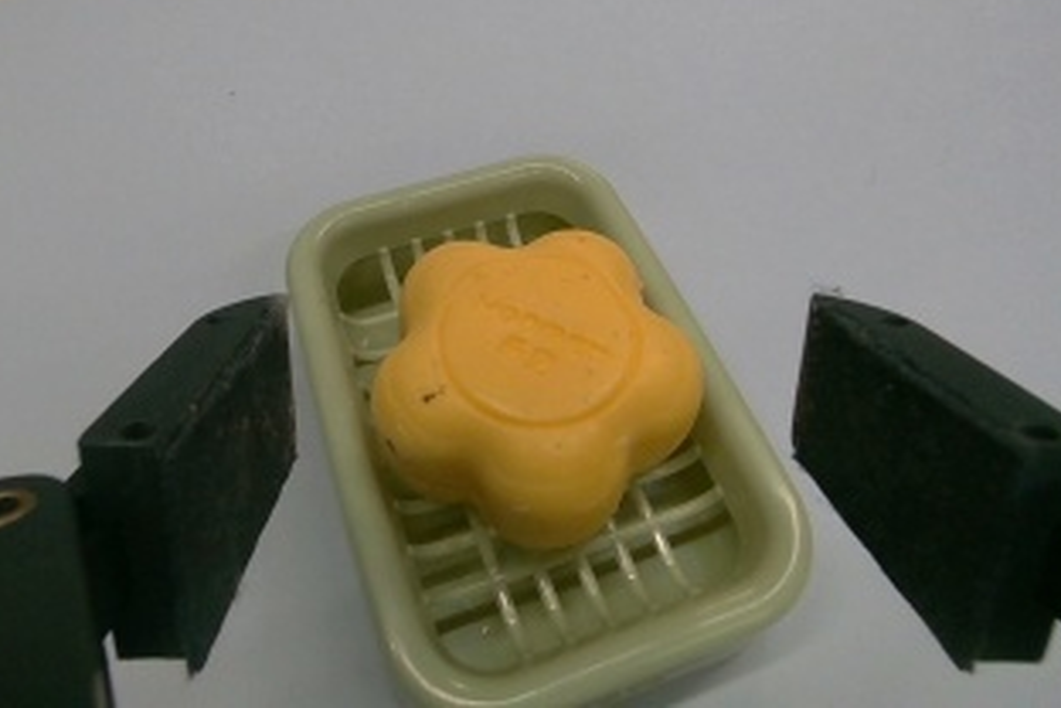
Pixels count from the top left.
> Which direction in the image, down or up, should the yellow flower-shaped soap bar be moved toward the pale green slatted soap dish seen at (518, 628)?
Down.
> Compared with 42mm, is the yellow flower-shaped soap bar wider? Answer yes or no.
Yes.
